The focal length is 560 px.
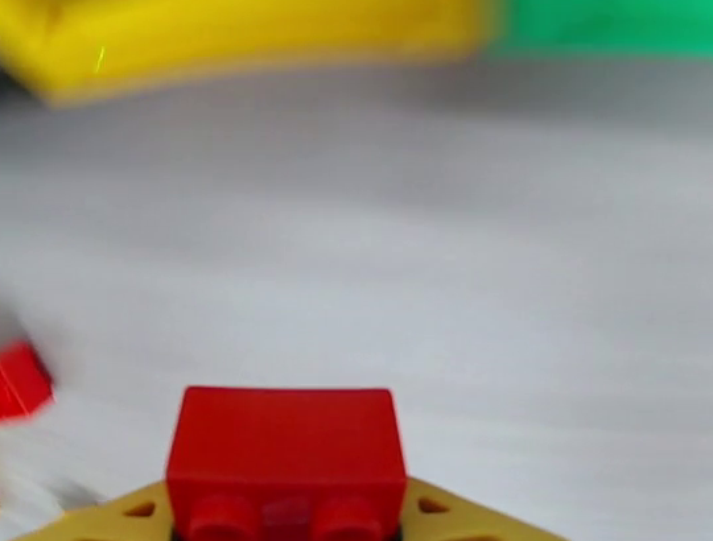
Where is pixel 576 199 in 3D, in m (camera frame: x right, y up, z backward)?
(0.063, 0.019, -0.149)

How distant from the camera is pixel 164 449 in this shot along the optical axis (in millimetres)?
227

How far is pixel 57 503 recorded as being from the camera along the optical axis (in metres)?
0.28

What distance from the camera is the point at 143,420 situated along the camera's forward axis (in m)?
0.22

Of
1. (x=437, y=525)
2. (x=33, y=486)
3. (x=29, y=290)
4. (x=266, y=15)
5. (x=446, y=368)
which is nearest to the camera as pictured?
(x=437, y=525)

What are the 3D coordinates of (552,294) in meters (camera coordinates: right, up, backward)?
(0.060, -0.008, -0.161)

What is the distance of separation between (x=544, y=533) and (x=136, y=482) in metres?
0.23

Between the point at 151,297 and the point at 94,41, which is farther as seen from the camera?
the point at 151,297

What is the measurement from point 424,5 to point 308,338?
0.12 metres

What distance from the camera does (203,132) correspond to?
168 millimetres

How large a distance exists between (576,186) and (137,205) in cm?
14.3

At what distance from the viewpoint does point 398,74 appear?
5.83 inches

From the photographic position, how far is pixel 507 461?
0.615 feet

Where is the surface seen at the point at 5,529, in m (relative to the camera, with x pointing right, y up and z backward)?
(-0.258, -0.206, -0.323)

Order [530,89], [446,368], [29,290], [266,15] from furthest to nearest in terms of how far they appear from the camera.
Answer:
[29,290]
[446,368]
[530,89]
[266,15]

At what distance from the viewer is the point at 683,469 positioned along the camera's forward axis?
0.17 m

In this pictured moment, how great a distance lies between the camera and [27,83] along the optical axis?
0.14m

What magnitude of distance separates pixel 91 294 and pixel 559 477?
7.63 inches

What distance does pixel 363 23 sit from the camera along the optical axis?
0.11m

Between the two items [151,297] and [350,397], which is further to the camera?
[151,297]

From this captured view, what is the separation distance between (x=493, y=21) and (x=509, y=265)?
7.8cm

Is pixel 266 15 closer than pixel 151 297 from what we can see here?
Yes

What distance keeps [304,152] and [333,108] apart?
0.02 m
